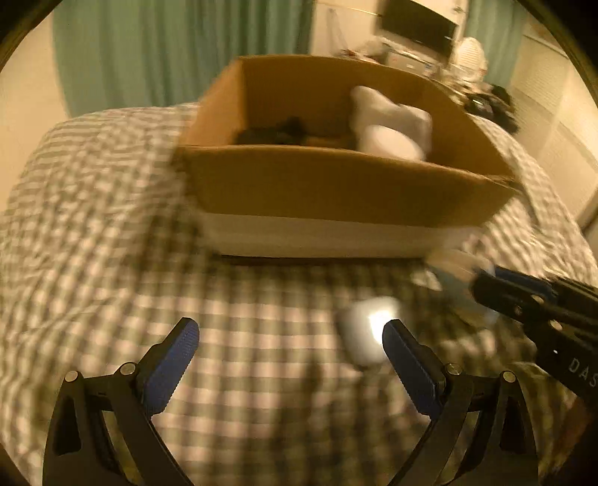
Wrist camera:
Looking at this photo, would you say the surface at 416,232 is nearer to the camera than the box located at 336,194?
no
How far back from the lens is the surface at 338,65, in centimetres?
17.5cm
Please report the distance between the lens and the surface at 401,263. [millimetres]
182mm
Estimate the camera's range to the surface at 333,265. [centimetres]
17.9cm
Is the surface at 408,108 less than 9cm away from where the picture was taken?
no
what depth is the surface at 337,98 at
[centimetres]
21.2cm
